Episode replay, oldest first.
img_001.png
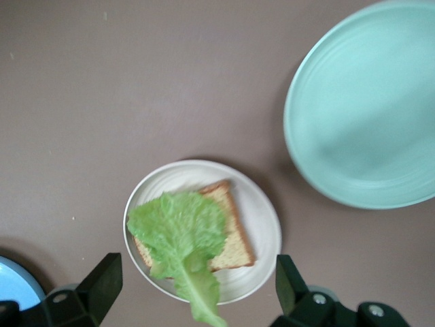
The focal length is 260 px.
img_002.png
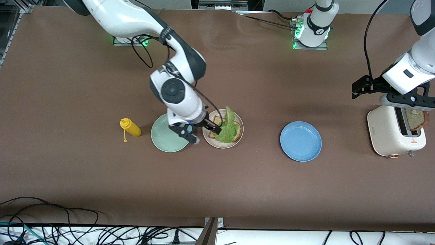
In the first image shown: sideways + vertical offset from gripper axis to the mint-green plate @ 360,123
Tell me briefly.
Approximately 163 millimetres right and 90 millimetres up.
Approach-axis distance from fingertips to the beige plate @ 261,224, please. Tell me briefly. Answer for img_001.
160 millimetres in the pointing direction.
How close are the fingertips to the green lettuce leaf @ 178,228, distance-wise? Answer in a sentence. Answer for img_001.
I'd put it at 144 millimetres.
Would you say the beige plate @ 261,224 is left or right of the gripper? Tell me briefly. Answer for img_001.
Right, that's it.
